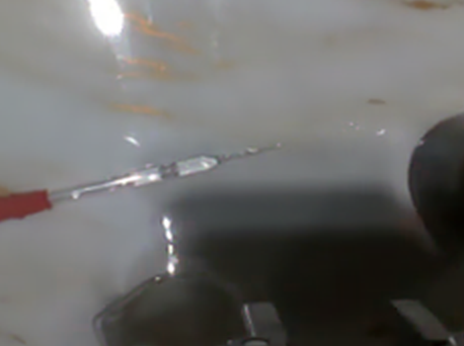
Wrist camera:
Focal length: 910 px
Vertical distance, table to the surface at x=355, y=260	0 cm
